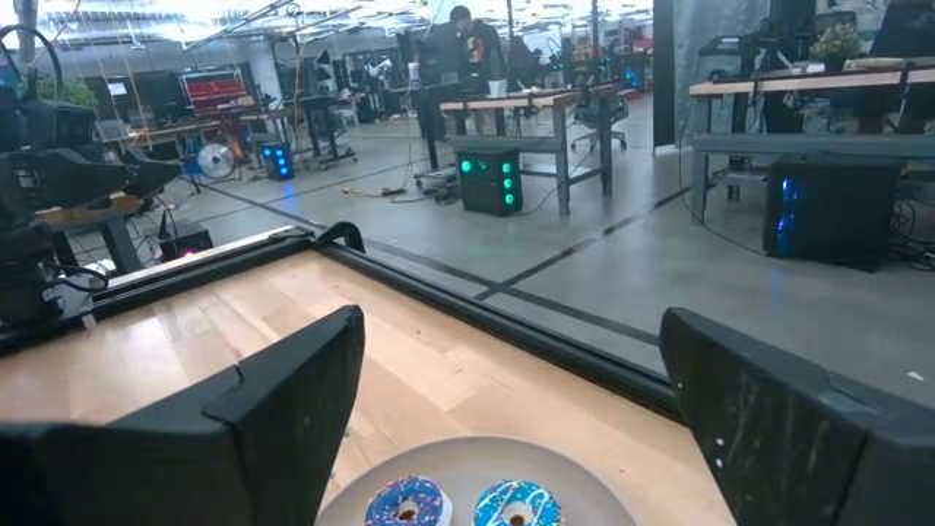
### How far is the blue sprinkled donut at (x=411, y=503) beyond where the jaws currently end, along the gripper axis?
109 mm

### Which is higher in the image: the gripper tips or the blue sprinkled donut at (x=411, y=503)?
the gripper tips

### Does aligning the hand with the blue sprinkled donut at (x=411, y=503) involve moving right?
no

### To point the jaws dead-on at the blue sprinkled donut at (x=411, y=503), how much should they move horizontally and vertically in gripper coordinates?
42 mm left and 169 mm down

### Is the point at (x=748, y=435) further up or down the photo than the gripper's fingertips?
down

